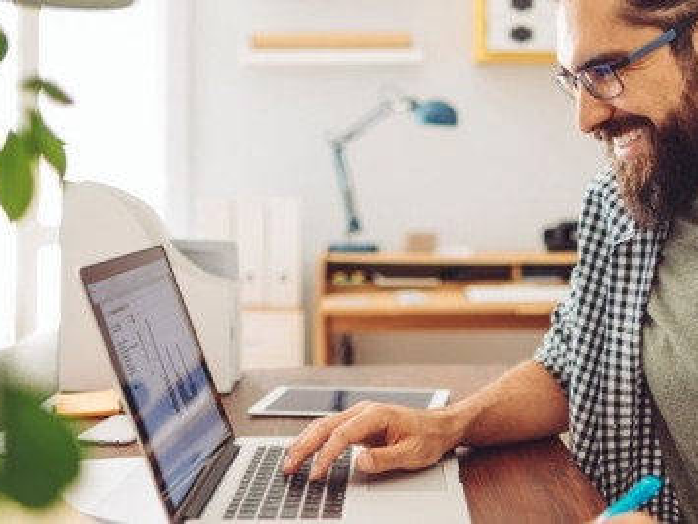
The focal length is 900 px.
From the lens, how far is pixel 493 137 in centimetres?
356

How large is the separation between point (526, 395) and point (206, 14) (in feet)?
9.16

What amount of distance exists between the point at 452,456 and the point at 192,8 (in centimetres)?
292

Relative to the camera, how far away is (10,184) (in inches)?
9.1

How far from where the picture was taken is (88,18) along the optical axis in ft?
9.14

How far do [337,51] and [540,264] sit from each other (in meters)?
1.11

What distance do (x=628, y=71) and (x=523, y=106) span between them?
96.6 inches

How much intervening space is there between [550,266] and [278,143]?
119 cm

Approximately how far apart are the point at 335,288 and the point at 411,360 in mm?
633

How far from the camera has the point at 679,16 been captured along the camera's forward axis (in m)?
1.11

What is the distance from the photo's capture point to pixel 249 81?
3.60 m

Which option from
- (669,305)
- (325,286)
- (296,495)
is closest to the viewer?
(296,495)

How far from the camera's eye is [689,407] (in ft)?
3.54

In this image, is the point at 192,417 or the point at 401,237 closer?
the point at 192,417

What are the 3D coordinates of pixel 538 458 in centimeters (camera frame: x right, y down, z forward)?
(23, 23, 105)

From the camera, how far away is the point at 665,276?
1165 millimetres

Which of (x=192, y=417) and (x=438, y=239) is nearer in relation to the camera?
(x=192, y=417)

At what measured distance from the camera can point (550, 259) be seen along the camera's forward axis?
312cm

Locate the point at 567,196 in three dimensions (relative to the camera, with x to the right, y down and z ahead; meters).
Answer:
(0.88, -0.26, 3.55)

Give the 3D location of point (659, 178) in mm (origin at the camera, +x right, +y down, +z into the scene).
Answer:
(399, -107, 1118)

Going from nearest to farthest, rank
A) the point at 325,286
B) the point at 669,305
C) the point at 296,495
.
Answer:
the point at 296,495 → the point at 669,305 → the point at 325,286

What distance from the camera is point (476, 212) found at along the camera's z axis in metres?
3.59

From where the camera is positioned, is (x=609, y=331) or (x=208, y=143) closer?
(x=609, y=331)
